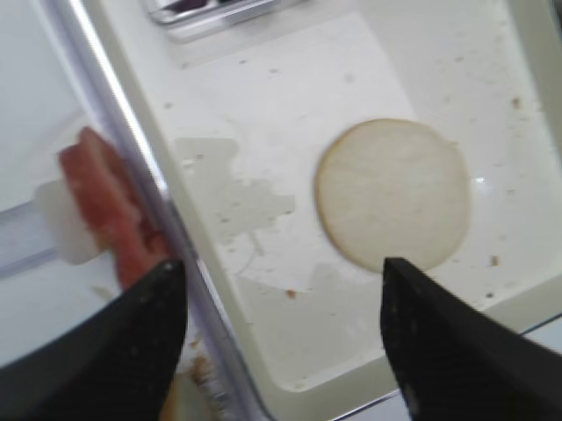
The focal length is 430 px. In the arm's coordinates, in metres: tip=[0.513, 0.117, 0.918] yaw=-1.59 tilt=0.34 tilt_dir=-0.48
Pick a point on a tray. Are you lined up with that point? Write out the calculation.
Tray: at (241, 107)
Spot straight below the gripper: (245, 221)
Offset right in the image ≈ -0.001 m
Offset up in the image ≈ 0.067 m
Image right, in the arm's axes = (cos(yaw), sin(yaw)) = (cos(-1.59), sin(-1.59)) = (-0.019, -1.000)
Image up, in the arm's axes = (-sin(yaw), cos(yaw)) = (1.000, -0.019)
Move = offset right × image right + offset up × image up = -0.001 × (-0.019, -1.000) + 0.067 × (1.000, -0.019) = (0.067, 0.000) m
Goal = tip + move = (0.513, 0.117) + (0.067, 0.000) = (0.580, 0.117) m
Distance to move = √(0.067² + 0.000²) = 0.067 m
Lined up (within 0.02 m)? 0.067 ≥ 0.02, so no
